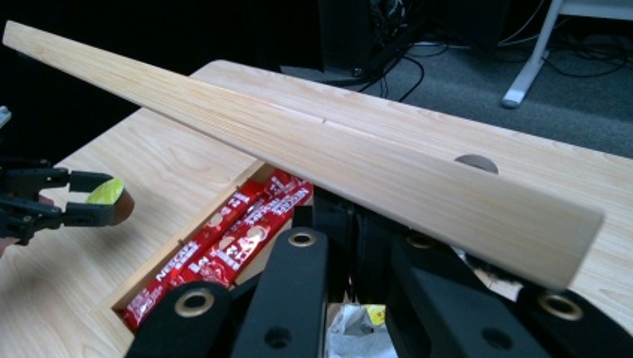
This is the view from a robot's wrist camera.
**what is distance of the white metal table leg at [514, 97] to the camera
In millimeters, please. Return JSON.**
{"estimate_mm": 1357}

